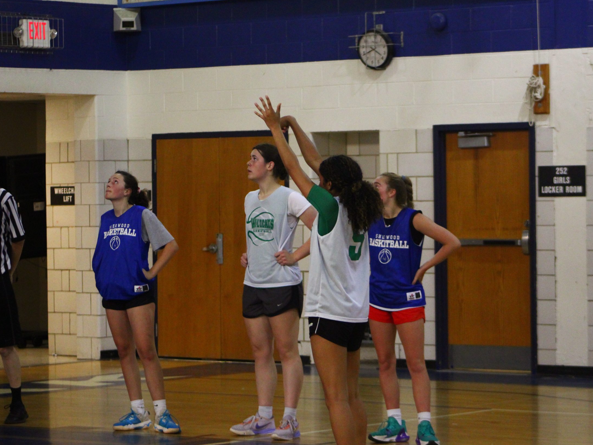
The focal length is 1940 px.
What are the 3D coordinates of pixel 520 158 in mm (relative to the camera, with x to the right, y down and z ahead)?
(2051, -587, 17750)

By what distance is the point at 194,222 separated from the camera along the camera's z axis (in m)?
20.0

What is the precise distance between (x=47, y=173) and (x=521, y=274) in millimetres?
5960

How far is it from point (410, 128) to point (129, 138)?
3.61 m

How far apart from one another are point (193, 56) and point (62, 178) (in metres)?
2.11

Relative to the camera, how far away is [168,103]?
2030cm

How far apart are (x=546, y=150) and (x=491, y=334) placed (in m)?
1.85

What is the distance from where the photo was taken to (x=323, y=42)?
62.3 feet

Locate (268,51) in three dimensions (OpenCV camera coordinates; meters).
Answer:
(-0.28, -1.72, 19.45)

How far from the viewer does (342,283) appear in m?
9.04

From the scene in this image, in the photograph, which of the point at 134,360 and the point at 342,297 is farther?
the point at 134,360

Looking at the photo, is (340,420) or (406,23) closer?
(340,420)

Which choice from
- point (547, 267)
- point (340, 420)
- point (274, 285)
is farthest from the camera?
point (547, 267)

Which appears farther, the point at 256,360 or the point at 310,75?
the point at 310,75

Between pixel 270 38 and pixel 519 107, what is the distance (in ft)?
9.97

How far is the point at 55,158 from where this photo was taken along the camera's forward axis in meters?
21.0

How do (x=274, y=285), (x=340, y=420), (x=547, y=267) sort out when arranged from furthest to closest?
(x=547, y=267), (x=274, y=285), (x=340, y=420)

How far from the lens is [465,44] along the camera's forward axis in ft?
59.0

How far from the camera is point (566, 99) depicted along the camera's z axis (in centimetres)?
1731

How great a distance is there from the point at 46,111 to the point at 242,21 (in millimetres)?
2963

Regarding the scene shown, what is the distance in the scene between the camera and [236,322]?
19709mm

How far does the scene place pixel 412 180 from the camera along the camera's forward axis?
60.7ft

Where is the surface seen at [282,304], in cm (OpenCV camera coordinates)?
(-8, 50, 1187)
